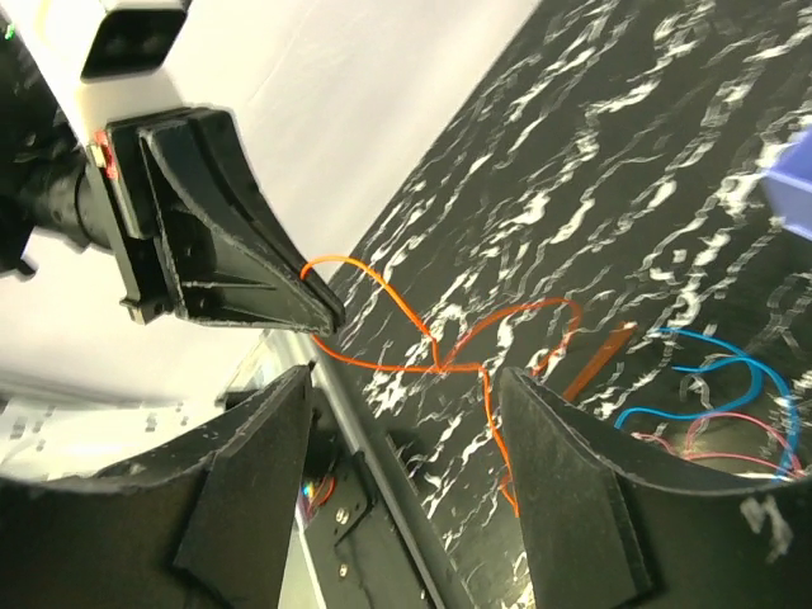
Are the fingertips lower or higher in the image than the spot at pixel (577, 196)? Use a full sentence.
In the image, the fingertips appear lower than the spot at pixel (577, 196).
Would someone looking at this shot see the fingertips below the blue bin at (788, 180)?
Yes.
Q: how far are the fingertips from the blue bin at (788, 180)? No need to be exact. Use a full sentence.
The straight-line distance between the gripper tips and the blue bin at (788, 180) is 11 inches.
